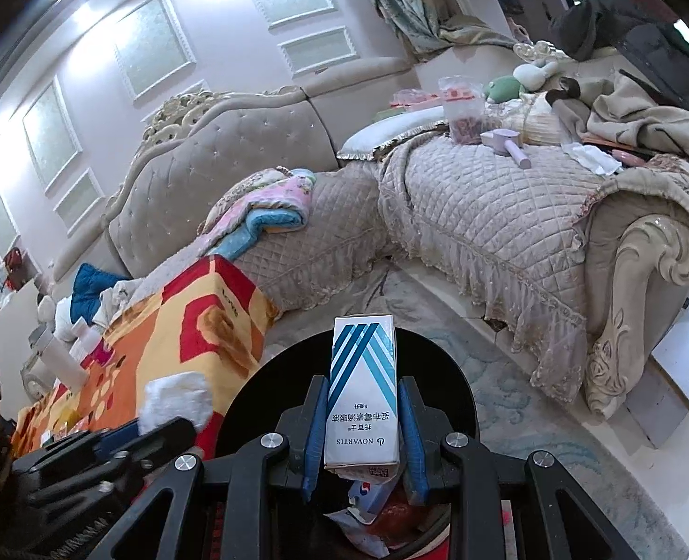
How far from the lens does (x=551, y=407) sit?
1.584ft

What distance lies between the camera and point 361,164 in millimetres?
1388

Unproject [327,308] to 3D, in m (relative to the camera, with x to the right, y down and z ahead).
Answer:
(-0.068, 0.113, 1.137)

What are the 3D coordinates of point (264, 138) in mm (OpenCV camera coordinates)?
(-442, -790, 1426)

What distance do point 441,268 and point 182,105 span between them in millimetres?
1729

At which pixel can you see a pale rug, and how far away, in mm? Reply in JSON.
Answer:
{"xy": [543, 425], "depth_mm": 461}

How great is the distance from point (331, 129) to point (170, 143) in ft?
3.220

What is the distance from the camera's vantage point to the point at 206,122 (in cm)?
137.7

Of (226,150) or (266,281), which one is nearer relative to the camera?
(266,281)

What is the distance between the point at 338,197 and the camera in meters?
1.096

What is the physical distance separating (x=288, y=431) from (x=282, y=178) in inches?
46.88

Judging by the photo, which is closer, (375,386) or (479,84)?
(375,386)

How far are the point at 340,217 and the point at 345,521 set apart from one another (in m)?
0.992

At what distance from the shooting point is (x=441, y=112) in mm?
1189

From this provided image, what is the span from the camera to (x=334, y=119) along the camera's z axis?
154.7 cm

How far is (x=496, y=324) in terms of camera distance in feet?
2.440

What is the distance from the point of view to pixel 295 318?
1168 mm

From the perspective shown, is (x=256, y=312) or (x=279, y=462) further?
(x=256, y=312)

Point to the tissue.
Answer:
(177, 397)
